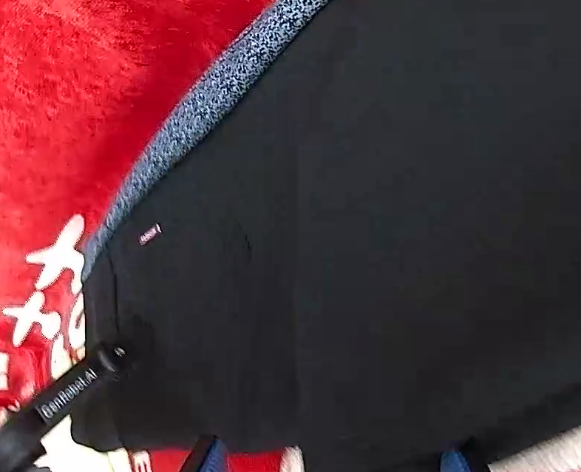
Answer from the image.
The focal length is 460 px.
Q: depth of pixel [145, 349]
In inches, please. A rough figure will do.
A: ~10 in
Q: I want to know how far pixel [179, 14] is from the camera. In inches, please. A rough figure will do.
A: ~10 in
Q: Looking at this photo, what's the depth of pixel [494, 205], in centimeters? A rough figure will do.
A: ~10 cm
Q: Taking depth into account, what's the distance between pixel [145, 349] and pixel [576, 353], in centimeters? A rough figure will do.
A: ~23 cm
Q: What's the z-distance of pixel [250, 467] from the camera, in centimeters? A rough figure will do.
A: ~18 cm
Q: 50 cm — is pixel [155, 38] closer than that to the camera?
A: Yes
